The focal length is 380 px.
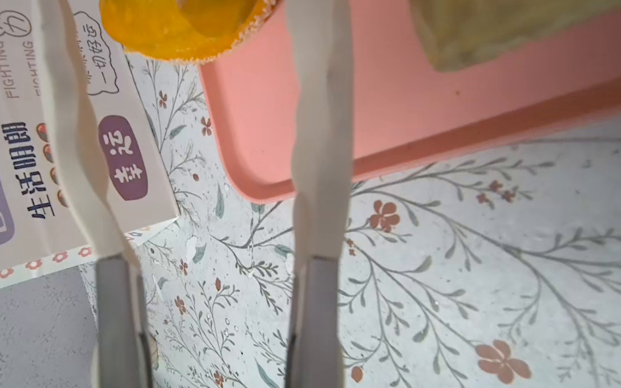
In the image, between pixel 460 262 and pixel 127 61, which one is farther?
pixel 127 61

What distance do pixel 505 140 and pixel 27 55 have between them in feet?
1.060

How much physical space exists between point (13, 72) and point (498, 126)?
0.316 metres

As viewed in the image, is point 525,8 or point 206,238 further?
point 206,238

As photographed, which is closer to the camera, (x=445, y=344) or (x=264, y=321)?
(x=445, y=344)

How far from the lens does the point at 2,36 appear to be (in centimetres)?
26.3

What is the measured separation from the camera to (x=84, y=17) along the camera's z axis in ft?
1.050

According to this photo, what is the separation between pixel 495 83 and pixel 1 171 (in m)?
0.292

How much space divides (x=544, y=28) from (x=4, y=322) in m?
0.762

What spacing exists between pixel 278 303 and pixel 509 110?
167 mm

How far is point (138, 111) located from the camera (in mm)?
328

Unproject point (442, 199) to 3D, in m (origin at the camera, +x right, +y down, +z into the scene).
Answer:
(0.053, 0.004, 0.180)

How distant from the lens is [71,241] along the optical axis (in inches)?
9.97

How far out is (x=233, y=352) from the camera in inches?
12.19

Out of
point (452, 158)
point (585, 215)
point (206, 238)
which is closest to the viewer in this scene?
point (585, 215)

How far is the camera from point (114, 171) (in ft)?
0.972

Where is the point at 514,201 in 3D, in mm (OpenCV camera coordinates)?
(72, 4, 164)

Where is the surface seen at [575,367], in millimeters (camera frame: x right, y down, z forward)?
(93, 61, 160)

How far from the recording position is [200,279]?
1.060ft

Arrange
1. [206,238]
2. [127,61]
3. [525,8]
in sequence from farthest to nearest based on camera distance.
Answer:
[127,61]
[206,238]
[525,8]

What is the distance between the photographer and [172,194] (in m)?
0.325

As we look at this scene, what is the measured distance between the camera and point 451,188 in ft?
0.582

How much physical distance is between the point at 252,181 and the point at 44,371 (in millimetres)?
624
